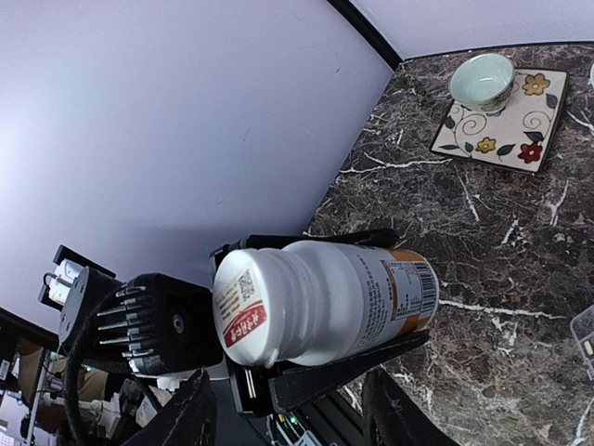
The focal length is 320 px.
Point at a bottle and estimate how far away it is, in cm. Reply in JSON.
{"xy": [310, 302], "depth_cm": 9.8}
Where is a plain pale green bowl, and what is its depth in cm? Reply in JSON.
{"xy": [481, 83], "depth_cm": 43.1}
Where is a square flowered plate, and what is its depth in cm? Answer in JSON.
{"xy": [510, 138], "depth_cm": 38.8}
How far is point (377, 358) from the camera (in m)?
0.133
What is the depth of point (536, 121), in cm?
35.7
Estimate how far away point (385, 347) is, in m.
0.132
